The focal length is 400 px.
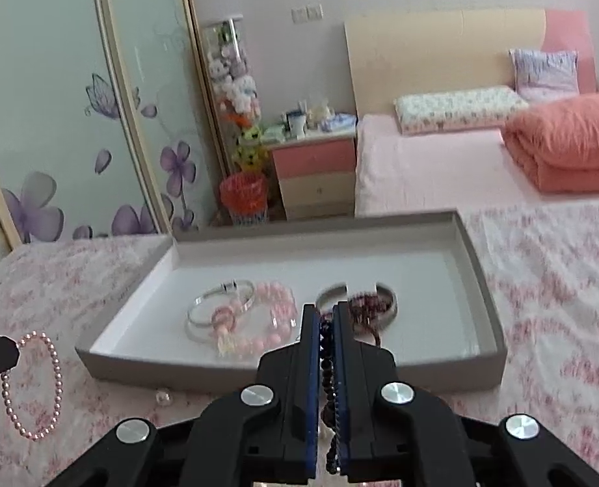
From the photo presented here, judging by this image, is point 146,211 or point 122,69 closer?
point 122,69

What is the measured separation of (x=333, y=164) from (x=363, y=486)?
195.4cm

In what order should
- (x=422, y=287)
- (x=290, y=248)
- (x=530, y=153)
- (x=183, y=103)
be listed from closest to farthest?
(x=422, y=287)
(x=290, y=248)
(x=530, y=153)
(x=183, y=103)

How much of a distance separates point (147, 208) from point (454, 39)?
5.996 feet

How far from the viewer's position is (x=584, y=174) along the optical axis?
0.980m

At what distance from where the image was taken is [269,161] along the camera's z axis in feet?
7.318

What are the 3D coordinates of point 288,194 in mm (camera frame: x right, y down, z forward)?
(-61, -268, 2200)

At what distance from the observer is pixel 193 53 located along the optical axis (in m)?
2.146

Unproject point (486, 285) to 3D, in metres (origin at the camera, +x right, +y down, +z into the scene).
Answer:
(0.138, 0.033, 0.275)

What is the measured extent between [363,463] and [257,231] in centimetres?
38.8

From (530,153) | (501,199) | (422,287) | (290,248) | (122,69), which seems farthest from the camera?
(122,69)

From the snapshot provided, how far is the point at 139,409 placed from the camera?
273 millimetres

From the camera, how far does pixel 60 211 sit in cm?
120.1

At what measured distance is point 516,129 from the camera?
1.290 m

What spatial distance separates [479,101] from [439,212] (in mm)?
1705

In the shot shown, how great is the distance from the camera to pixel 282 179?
7.100 feet

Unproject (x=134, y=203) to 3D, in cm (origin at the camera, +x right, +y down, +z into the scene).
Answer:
(-71.5, -16.2, 163.3)

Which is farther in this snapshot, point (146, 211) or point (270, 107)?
point (270, 107)

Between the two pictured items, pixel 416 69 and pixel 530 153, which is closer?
pixel 530 153

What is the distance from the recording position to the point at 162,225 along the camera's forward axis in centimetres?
180.4

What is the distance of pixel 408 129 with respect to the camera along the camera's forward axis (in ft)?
5.806

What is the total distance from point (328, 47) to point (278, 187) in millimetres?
871

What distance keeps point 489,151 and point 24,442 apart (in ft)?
5.369
